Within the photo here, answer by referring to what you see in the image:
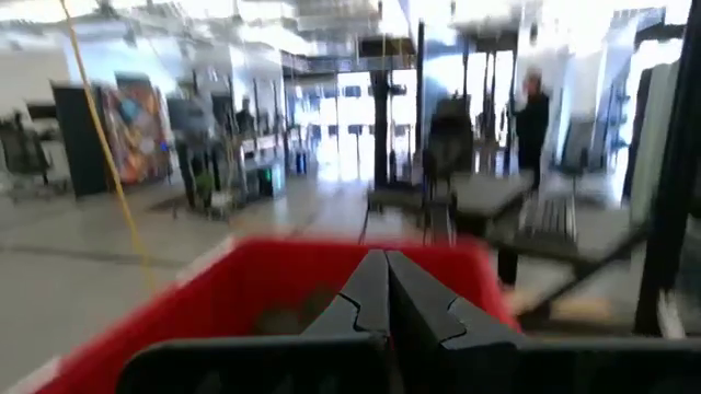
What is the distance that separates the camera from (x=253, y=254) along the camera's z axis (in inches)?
25.97

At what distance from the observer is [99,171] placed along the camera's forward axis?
4.888 metres

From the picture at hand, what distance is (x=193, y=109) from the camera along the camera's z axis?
12.775 feet

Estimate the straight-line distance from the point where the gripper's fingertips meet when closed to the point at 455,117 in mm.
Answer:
484

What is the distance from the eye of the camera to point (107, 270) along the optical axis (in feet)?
9.285

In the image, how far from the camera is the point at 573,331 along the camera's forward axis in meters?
0.666

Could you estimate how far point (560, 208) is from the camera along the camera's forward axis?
3.773ft

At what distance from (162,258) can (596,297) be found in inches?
124.17

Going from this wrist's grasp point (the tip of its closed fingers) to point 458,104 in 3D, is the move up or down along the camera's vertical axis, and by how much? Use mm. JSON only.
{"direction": "up", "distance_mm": 169}

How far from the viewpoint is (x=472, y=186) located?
50.35 inches

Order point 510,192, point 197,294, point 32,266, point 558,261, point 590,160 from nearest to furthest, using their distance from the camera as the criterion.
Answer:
point 197,294, point 558,261, point 510,192, point 32,266, point 590,160

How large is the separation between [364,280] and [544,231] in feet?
3.317

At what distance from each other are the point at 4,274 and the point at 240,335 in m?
3.430

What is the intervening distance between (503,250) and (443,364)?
3.234 ft

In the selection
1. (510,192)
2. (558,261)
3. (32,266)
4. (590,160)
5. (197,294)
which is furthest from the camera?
(590,160)

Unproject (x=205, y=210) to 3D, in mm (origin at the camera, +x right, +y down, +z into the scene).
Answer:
(-1781, 125, 4256)

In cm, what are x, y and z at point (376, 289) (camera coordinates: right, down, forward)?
(0.5, 2.0, 7.7)

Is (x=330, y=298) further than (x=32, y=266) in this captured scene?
No

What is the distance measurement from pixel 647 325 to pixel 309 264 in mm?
602

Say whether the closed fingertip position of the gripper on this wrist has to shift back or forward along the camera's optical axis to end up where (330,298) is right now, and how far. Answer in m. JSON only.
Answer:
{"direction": "forward", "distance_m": 0.484}

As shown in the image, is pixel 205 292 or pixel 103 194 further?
pixel 103 194

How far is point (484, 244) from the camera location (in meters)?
0.986

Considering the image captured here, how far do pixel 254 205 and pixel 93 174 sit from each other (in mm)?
2350

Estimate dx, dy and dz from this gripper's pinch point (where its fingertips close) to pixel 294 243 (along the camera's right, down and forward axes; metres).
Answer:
(-0.117, 0.059, 0.532)

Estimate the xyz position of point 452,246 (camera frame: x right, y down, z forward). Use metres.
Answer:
(0.163, 0.076, 0.579)

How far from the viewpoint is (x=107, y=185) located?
5.013 m

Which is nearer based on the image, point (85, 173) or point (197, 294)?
point (197, 294)
